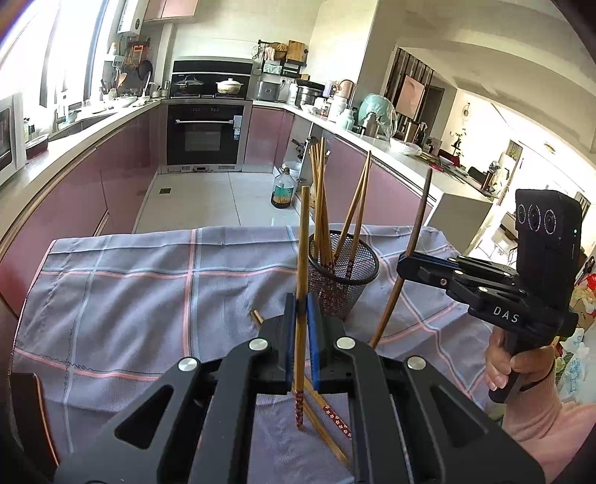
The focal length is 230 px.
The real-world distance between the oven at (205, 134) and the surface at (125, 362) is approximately 2236 millimetres.
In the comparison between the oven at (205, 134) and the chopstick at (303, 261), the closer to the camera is the chopstick.
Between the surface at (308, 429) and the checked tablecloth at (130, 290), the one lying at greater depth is the checked tablecloth at (130, 290).
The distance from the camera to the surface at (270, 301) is 295 millimetres.
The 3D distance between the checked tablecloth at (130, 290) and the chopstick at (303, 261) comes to 257 millimetres.
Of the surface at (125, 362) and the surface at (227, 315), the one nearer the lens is the surface at (125, 362).
